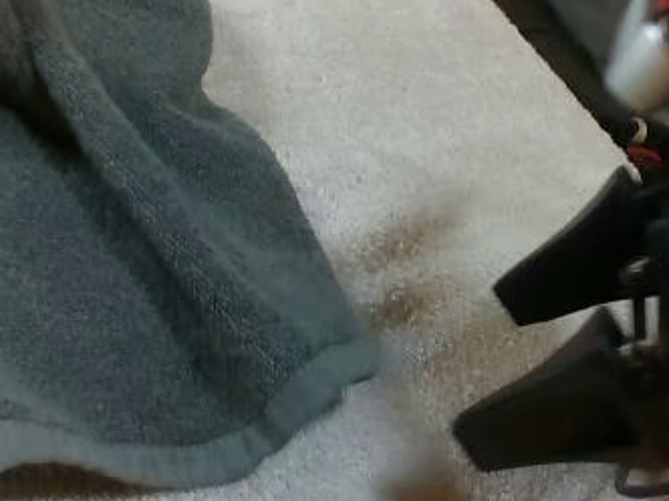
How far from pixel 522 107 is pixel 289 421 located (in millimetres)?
309

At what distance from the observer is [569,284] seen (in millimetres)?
421

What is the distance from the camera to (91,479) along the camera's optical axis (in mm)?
352

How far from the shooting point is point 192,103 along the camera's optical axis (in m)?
0.467

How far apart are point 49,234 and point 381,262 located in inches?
5.48

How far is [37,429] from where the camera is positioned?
343mm

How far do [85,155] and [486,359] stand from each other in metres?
0.165

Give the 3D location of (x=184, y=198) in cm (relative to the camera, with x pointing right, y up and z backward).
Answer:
(-5.1, 1.8, -43.1)

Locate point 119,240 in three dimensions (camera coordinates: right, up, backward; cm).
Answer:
(-7.1, 0.3, -41.8)

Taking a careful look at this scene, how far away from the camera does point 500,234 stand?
1.804ft

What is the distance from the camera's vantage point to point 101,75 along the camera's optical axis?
0.457 m

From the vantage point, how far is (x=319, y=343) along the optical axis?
1.378ft

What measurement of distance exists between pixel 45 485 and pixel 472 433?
12.6 centimetres

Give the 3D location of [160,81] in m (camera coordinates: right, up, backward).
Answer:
(-0.063, 0.062, -0.463)

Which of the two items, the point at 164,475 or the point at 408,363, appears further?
the point at 408,363

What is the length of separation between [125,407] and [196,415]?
2.2 cm

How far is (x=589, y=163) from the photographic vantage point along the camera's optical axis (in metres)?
0.636

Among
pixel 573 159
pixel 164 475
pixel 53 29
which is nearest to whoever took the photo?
pixel 164 475

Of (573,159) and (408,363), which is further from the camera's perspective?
(573,159)

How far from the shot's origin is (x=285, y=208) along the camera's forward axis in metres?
0.451

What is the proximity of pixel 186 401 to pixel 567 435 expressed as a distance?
0.384 feet

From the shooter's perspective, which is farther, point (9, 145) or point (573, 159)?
point (573, 159)

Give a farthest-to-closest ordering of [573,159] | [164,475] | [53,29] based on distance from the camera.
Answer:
1. [573,159]
2. [53,29]
3. [164,475]
